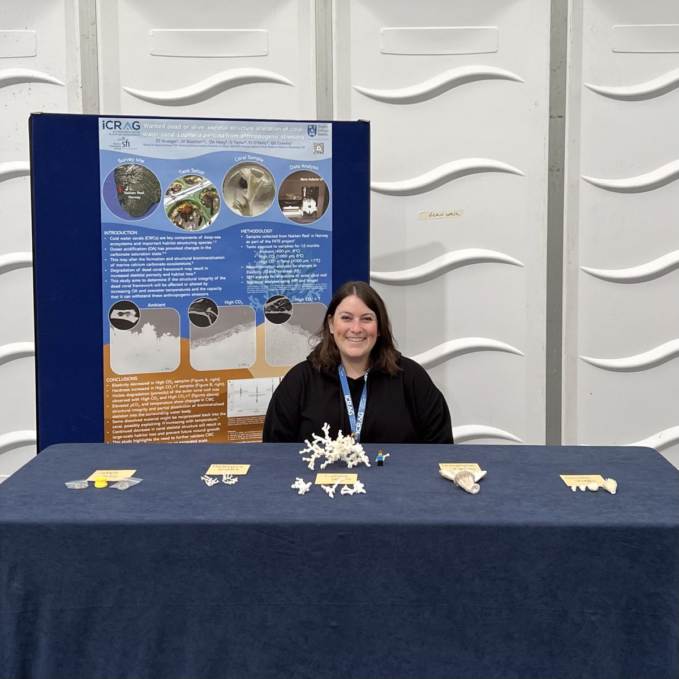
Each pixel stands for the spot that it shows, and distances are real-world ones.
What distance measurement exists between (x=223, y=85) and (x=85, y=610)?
247 centimetres

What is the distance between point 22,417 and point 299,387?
66.7 inches

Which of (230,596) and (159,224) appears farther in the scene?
(159,224)

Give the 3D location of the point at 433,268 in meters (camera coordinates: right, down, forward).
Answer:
(0.46, -0.34, 3.26)

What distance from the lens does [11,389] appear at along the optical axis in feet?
10.5

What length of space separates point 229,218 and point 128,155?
1.45 ft

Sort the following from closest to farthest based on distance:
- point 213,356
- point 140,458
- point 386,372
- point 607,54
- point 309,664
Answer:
1. point 309,664
2. point 140,458
3. point 386,372
4. point 213,356
5. point 607,54

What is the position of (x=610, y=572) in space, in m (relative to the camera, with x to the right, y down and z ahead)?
(0.53, 0.46, 1.33)

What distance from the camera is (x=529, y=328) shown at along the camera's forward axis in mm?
3324

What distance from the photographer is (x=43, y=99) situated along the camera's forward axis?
309 centimetres

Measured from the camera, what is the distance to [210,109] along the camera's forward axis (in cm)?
314

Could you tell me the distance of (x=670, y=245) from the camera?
333 centimetres

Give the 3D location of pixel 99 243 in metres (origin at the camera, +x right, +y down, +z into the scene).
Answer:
(-0.91, -0.37, 2.57)

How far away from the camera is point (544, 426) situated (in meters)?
3.37

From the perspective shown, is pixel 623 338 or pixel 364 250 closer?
pixel 364 250

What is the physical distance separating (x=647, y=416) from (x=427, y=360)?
1153 millimetres

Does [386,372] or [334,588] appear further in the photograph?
[386,372]

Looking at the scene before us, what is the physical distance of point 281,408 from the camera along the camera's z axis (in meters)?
2.25

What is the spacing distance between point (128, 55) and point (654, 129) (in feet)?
8.23

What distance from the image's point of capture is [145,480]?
1569 millimetres

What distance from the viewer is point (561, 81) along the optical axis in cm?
320

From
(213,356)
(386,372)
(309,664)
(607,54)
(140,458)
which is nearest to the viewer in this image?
(309,664)

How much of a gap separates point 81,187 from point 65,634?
1.72 meters
